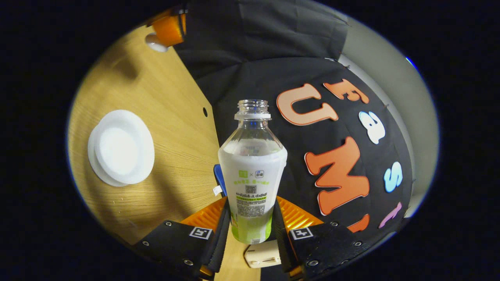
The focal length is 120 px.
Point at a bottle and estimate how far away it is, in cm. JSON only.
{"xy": [252, 151], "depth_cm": 8.5}
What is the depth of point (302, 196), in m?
0.415
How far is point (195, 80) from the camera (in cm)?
64.5
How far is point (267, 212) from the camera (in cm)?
10.4
